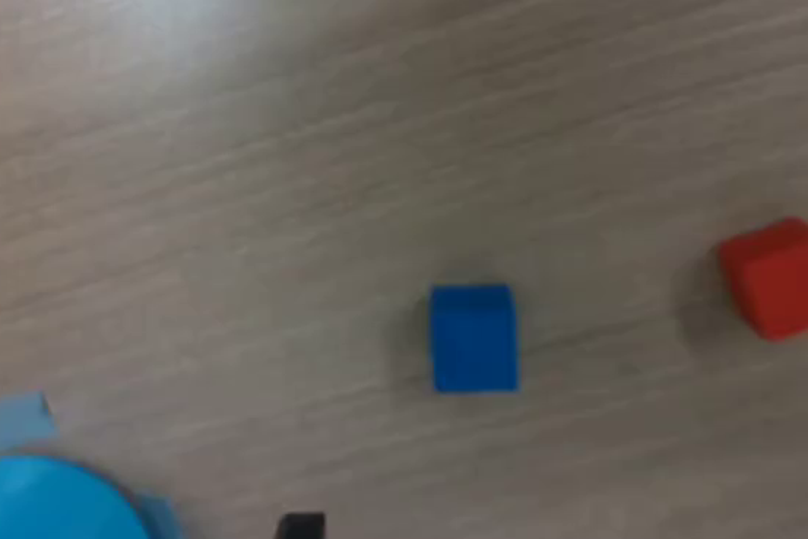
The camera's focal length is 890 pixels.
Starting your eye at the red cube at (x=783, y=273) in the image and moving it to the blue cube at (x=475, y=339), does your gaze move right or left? Left.
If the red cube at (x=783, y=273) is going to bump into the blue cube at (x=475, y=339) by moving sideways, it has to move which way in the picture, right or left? Left.
